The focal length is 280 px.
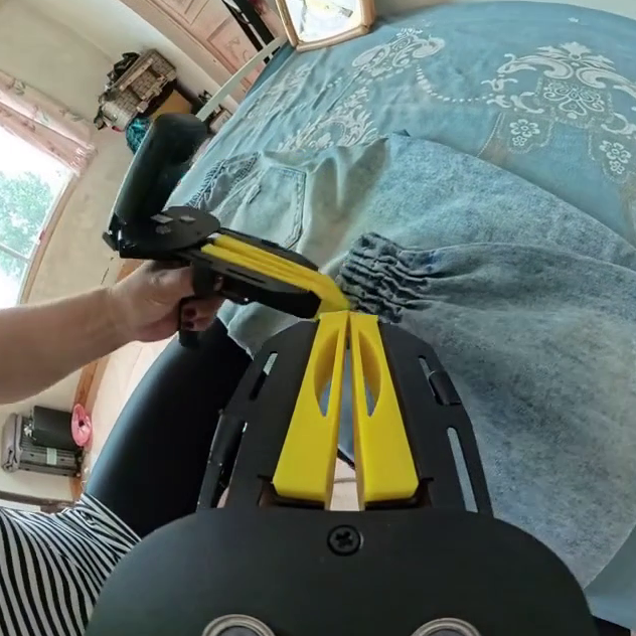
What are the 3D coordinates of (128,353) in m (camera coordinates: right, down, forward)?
(-1.718, 0.309, 2.256)

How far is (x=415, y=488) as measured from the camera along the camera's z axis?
5.7cm

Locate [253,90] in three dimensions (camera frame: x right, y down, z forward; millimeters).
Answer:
(-272, -873, 883)

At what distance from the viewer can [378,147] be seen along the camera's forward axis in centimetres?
34.7

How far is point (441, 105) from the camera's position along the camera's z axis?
1.133 ft

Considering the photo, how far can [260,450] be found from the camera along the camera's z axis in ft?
0.222

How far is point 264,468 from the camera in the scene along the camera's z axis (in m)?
0.063

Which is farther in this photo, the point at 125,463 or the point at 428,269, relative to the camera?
the point at 125,463

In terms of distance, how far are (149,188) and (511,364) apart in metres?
0.291

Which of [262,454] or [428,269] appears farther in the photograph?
[428,269]

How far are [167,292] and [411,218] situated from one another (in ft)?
0.818

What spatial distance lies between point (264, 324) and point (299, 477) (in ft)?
0.942

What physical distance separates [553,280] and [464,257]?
3.16 inches

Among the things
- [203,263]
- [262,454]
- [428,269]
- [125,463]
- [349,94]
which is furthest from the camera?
[349,94]

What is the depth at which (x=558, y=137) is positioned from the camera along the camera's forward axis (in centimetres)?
22.1

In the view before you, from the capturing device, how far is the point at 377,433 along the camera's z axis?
0.071m

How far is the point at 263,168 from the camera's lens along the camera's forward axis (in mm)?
486

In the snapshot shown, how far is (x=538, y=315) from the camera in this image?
0.180m

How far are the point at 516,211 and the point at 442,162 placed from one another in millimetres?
111

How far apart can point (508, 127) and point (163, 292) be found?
1.411ft

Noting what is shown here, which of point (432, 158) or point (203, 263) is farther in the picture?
point (432, 158)

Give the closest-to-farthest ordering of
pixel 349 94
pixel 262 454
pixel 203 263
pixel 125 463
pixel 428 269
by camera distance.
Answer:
pixel 262 454
pixel 203 263
pixel 428 269
pixel 125 463
pixel 349 94

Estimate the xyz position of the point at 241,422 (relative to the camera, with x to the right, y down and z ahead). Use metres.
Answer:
(-0.022, 0.029, 0.075)
